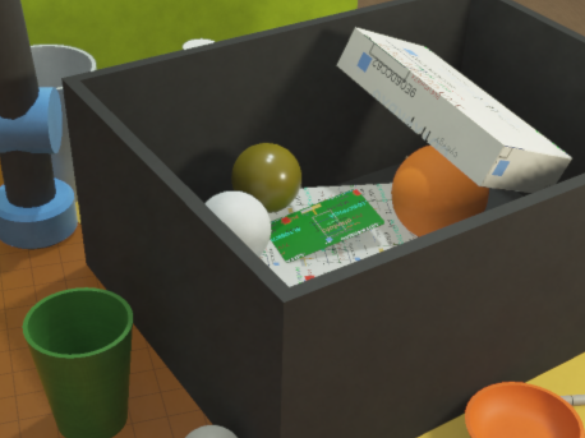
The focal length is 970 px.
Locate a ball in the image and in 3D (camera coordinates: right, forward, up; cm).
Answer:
(267, 175), at (-1.9, 75.9, 3.4)

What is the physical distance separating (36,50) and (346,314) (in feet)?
1.571

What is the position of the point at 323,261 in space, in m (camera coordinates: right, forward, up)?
(0.024, 0.744, -0.033)

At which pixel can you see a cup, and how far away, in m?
[90,377], 0.604 m

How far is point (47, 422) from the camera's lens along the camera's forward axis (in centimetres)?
66.4

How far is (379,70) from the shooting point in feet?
2.527

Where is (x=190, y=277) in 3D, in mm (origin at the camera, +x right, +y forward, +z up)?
(-64, 614, -37)

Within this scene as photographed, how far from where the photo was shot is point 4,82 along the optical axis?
738 millimetres

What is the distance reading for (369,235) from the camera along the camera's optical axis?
2.539 ft

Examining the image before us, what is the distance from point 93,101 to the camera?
0.686 metres

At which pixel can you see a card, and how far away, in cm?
(323, 225), 76.8 cm

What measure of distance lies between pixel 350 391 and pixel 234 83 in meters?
0.309

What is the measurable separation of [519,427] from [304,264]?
0.657 ft

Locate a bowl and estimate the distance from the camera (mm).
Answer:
(524, 427), 663 mm

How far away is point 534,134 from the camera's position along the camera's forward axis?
2.455ft

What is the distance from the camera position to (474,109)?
0.732m

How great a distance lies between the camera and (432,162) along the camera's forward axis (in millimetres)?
738
